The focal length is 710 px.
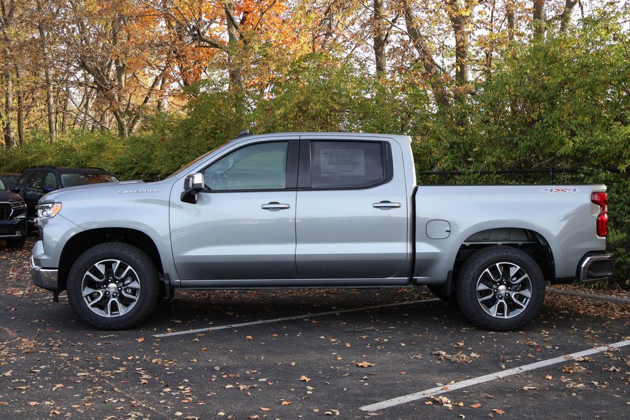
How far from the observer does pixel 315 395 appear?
5281 mm

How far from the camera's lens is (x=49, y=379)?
5.66 meters

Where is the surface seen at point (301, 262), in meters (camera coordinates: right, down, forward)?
(-0.14, 0.54, 7.23)

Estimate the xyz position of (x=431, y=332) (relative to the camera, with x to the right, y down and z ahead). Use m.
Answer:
(1.21, 1.27, 7.36)

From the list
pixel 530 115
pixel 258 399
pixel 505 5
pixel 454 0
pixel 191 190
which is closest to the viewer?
pixel 258 399

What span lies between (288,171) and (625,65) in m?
4.93

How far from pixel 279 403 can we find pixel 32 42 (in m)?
30.4

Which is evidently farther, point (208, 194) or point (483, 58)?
point (483, 58)

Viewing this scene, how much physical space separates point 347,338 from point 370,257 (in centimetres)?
85

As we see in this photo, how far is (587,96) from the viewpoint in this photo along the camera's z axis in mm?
9617

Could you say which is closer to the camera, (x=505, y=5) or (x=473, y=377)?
(x=473, y=377)

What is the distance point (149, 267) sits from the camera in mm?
7230

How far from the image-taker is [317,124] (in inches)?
492

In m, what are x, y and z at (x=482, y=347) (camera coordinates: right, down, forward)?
(1.58, 1.31, 6.71)

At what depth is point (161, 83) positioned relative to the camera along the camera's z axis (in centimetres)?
3753

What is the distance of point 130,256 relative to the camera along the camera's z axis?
23.7 feet

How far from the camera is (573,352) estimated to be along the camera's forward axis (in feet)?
21.6

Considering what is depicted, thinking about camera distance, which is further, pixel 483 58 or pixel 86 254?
pixel 483 58

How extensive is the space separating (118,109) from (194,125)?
14.3m

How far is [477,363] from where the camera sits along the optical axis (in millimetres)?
6180

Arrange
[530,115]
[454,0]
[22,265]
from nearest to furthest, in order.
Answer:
[530,115] → [22,265] → [454,0]

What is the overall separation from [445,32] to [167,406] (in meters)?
17.8

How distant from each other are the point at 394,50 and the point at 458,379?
14.7 m
